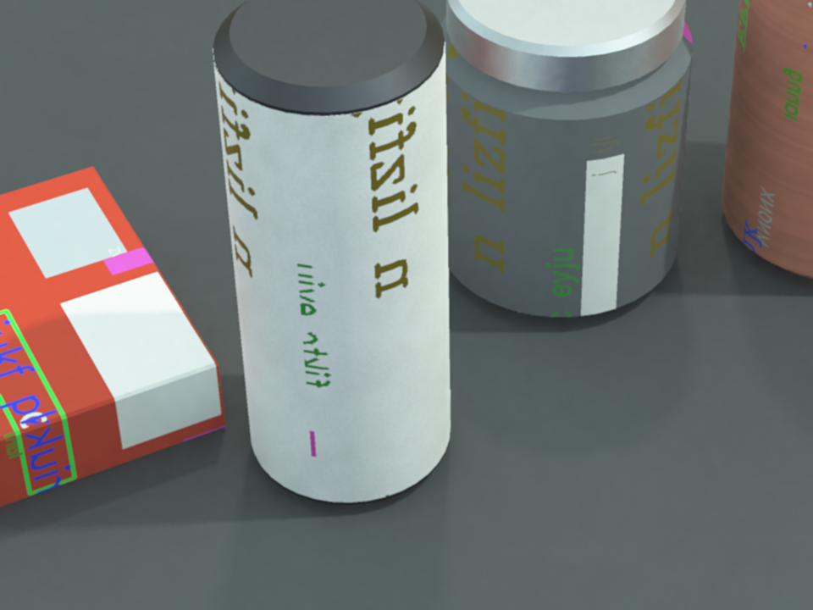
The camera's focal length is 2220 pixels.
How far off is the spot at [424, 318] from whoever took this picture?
54.3 cm
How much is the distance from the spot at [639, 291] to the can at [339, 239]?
13.9 cm
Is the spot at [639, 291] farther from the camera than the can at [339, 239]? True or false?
true
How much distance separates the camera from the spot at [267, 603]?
55.4 cm
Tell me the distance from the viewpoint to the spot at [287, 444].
56.5 cm
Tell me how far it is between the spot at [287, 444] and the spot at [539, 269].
9.3 cm
